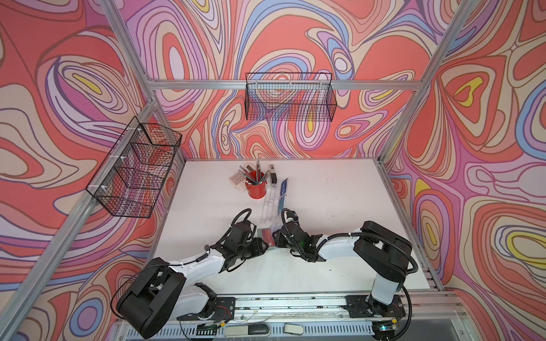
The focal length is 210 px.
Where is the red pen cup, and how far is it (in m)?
(256, 186), 1.028 m
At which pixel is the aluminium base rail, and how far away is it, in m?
(386, 315), 0.662 m
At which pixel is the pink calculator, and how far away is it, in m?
(238, 179), 1.122 m
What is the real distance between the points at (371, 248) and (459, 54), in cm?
81.7
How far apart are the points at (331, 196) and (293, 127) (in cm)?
42.1
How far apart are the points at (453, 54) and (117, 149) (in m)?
1.297
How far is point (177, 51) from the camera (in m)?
0.842
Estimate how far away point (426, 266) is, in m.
0.887
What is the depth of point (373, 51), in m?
0.852
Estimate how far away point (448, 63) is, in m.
0.814
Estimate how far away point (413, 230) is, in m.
1.002
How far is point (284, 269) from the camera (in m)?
0.841
